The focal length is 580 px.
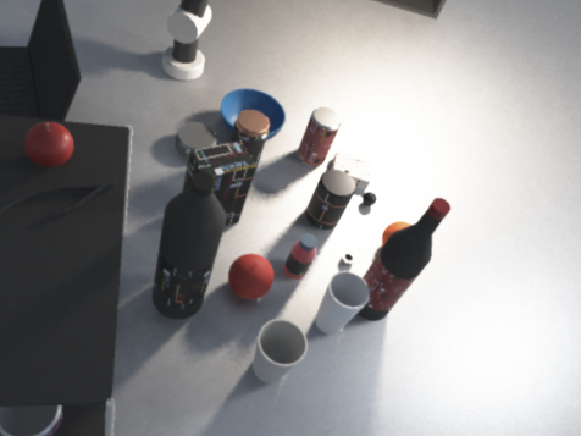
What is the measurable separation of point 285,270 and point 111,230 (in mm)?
420

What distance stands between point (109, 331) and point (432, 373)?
61.6 cm

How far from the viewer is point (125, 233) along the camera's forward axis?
1052mm

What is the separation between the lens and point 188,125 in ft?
3.962

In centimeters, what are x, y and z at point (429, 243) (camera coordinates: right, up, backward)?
(21.7, -4.0, -91.8)

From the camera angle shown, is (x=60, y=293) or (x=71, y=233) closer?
(x=60, y=293)

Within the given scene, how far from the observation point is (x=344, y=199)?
110.1 cm

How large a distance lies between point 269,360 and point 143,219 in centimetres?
38.2

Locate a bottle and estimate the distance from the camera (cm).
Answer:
[188, 248], 81.4 cm

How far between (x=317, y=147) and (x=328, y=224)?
0.176 metres

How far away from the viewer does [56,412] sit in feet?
2.642

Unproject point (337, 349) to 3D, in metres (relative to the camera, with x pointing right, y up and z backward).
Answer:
(0.082, -0.230, -1.023)

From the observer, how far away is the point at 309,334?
102.7cm

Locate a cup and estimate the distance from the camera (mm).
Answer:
[346,293], 1024 mm

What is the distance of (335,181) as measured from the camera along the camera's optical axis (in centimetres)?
111.2

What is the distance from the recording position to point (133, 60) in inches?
52.62

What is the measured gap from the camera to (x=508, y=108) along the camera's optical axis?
63.30 inches
